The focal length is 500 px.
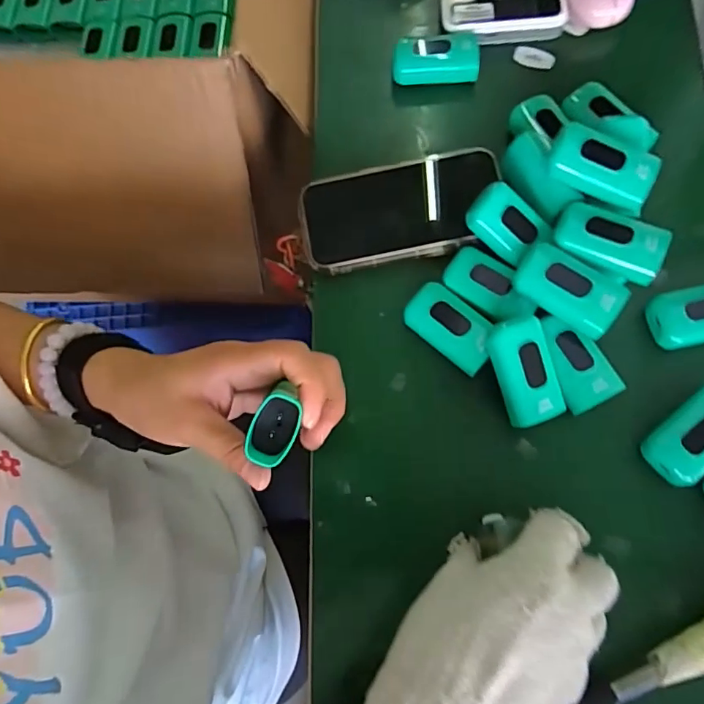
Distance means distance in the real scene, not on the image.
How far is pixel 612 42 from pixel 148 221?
0.41 meters

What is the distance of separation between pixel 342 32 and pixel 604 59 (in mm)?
242

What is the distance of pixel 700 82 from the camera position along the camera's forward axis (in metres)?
0.42

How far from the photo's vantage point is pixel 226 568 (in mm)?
393

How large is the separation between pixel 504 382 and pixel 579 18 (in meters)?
0.32

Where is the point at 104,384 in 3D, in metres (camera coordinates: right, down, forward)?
(-0.136, 0.019, 0.276)

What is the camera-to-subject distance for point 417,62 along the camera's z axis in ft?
1.35

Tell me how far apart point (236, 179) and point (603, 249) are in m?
0.28

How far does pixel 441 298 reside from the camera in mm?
350

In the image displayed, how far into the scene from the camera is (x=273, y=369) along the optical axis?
25.7 cm

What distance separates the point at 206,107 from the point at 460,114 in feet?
0.69

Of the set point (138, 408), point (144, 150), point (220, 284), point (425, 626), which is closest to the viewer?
point (425, 626)

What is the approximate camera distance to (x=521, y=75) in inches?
17.00

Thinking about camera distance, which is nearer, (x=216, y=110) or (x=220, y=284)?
(x=216, y=110)

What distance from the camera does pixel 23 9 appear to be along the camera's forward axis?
1.644 feet

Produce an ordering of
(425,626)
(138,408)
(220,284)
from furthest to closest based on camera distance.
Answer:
1. (220,284)
2. (138,408)
3. (425,626)

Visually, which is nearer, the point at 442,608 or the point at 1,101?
the point at 442,608

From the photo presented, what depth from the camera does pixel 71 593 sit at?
263 mm

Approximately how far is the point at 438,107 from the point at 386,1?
13.3 cm

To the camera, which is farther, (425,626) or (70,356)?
(70,356)

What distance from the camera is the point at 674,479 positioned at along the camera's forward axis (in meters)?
0.31

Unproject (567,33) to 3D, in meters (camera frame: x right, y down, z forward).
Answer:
(0.175, -0.257, 0.425)

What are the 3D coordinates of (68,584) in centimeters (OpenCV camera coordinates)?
(-15.2, 12.5, 26.3)
